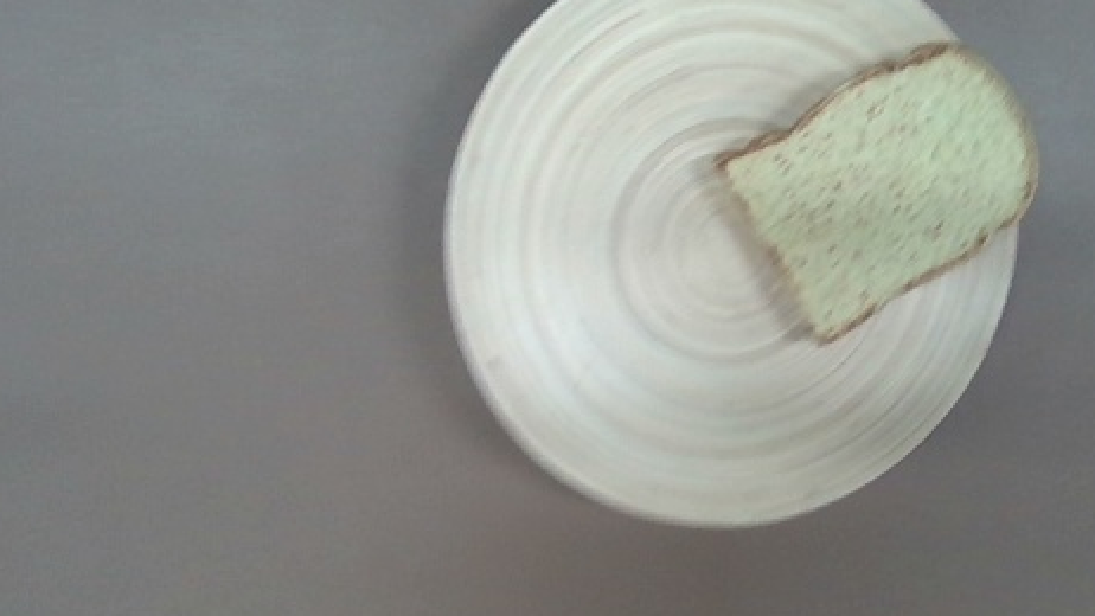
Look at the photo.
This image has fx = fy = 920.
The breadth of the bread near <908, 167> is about 14.1 centimetres.
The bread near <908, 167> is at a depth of 46.9 centimetres.
